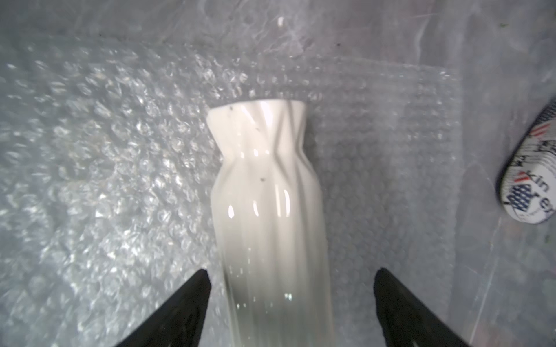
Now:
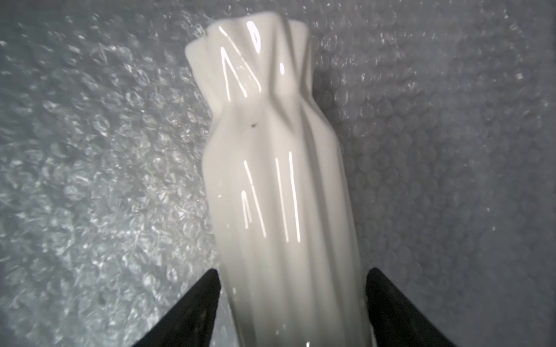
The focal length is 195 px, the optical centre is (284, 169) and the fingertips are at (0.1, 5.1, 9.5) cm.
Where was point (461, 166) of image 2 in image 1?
[400, 197]
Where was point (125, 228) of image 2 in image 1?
[127, 245]
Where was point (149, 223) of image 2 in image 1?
[150, 241]
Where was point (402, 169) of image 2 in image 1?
[360, 197]
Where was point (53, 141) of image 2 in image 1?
[61, 165]
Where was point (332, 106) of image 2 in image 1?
[313, 146]
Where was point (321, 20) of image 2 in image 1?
[310, 78]
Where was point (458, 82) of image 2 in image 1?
[402, 136]
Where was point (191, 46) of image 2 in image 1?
[214, 111]
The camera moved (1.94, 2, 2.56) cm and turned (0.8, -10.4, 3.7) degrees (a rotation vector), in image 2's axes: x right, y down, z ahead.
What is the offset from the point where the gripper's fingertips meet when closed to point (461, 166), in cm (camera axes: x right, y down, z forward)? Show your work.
In image 1: (400, 197)
Lens distortion: small, but non-square pixels can throw off triangulation
Depth ~ 13.5 cm
Right of the camera = (x - centre x) * depth / focal length = (461 - 284) * 13.5 / 195 = 12.3 cm
Down from the camera = (y - centre y) * depth / focal length = (166 - 169) * 13.5 / 195 = -0.2 cm
Offset = (right, down, depth) - fingertips = (12.3, -0.2, 13.5) - (0.1, 5.1, 9.5) = (12.2, -5.3, 4.0) cm
Between the fingers? no
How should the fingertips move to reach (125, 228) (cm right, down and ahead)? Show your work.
In image 1: (127, 245)
Lens distortion: small
Corrected for the turn = (127, 245) rotated by (-0.8, 10.4, -3.7) degrees = (182, 247)
Parallax in x = 182 - 125 = 57 px
Pixels from centre = 182 - 284 = -102 px
Depth = (focal length * move right - pixels from centre * move ahead) / parallax = (195 * 1.94 - (-102) * 2.56) / 57 = (378.3 - (-261.12)) / 57 = 639.42 / 57 = 11.2 cm
Right of the camera ~ -9.2 cm
Down from the camera ~ 3.2 cm
Offset = (right, down, depth) - fingertips = (-9.2, 3.2, 11.2) - (0.1, 5.1, 9.5) = (-9.3, -1.9, 1.7) cm
Between the fingers? no
